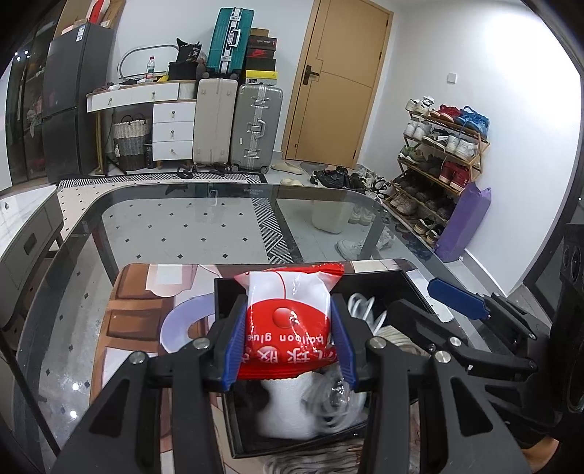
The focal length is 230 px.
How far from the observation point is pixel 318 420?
0.135 metres

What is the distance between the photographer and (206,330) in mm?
189

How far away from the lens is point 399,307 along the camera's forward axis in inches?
4.78

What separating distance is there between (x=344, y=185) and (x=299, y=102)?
1297 mm

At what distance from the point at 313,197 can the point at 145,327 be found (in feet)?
1.553

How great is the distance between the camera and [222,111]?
1.416 meters

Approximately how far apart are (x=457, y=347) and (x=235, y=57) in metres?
1.884

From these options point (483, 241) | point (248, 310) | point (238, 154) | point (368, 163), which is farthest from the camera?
point (368, 163)

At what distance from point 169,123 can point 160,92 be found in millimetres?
272

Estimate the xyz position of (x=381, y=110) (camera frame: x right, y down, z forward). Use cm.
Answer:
(101.1, -148.6, 205.8)

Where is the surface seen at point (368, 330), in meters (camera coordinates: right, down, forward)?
(0.033, 0.038, 0.088)

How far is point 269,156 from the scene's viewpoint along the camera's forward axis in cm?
174.5

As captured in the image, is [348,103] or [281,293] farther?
[348,103]

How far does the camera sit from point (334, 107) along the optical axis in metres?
2.043

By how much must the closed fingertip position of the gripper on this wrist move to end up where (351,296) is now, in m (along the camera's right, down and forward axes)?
(0.056, 0.016, 0.068)

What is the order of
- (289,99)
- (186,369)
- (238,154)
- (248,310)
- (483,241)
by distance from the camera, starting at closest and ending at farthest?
(186,369) < (248,310) < (483,241) < (238,154) < (289,99)

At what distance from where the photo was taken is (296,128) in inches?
83.07

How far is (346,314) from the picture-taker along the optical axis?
0.330ft

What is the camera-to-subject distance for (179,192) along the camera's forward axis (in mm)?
448

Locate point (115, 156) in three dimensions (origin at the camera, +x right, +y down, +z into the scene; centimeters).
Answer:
(-156.5, -76.5, 143.2)

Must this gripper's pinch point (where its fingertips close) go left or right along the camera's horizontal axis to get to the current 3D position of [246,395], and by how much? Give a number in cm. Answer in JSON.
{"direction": "left", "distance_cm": 3.5}

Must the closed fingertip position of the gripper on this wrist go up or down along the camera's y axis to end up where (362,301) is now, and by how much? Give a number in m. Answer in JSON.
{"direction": "down", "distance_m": 0.021}

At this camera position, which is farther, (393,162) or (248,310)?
(393,162)

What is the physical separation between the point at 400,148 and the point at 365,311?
2.208 metres

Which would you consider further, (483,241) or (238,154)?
(238,154)

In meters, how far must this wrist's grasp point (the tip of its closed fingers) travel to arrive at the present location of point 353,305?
0.089

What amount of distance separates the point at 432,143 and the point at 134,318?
172.2 cm
